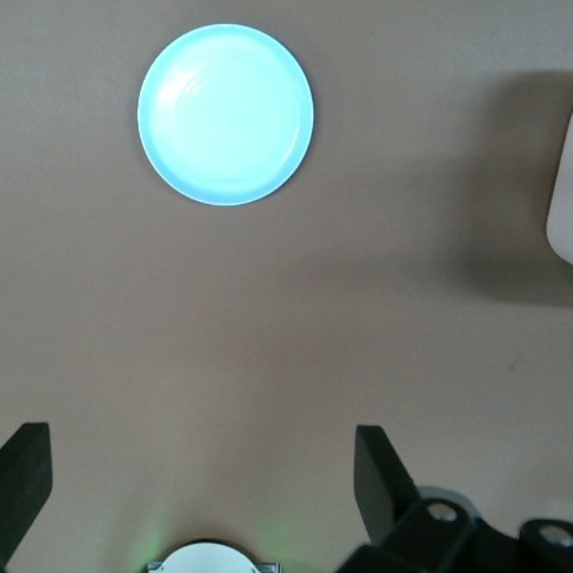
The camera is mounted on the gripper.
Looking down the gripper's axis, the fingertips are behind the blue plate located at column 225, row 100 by 16 inches.
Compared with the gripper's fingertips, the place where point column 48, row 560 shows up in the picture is lower.
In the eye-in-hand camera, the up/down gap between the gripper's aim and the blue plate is 8 inches up.
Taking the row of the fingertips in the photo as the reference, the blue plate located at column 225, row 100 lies above it.
